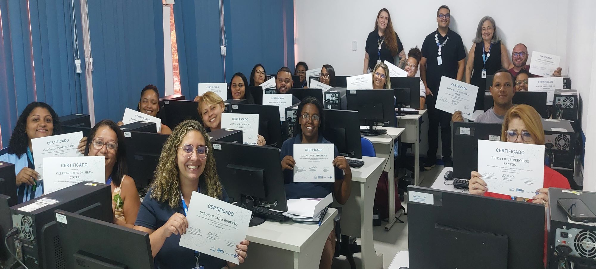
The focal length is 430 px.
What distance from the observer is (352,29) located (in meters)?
7.16

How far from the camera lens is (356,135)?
3125mm

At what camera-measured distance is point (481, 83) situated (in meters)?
6.07

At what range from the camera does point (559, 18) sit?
5.66m

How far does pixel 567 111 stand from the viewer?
11.4ft

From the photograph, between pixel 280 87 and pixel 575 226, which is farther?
pixel 280 87

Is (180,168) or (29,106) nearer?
(180,168)

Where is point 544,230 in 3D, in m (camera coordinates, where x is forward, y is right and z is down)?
(1.27, 0.72, 0.28)

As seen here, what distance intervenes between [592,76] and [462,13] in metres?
4.15

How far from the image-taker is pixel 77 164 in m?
2.06

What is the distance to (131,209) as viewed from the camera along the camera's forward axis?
223cm

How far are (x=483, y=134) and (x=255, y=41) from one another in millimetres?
4722

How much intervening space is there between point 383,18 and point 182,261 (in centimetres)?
562

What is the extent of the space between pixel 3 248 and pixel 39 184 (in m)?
1.11

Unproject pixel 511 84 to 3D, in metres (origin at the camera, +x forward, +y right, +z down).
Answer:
(3.65, 1.79, -0.42)

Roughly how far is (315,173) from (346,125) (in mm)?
702

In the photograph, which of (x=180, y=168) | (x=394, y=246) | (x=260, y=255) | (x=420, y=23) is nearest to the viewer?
(x=180, y=168)

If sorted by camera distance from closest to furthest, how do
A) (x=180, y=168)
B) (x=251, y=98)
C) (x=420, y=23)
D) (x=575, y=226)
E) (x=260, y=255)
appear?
1. (x=575, y=226)
2. (x=180, y=168)
3. (x=260, y=255)
4. (x=251, y=98)
5. (x=420, y=23)

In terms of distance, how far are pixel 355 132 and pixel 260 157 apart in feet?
3.70

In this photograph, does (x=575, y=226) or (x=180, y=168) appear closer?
(x=575, y=226)

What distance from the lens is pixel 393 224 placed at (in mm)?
4074

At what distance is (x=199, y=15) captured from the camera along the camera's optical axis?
5.60 metres

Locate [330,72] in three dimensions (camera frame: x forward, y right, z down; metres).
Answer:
(5.91, 0.44, -0.84)
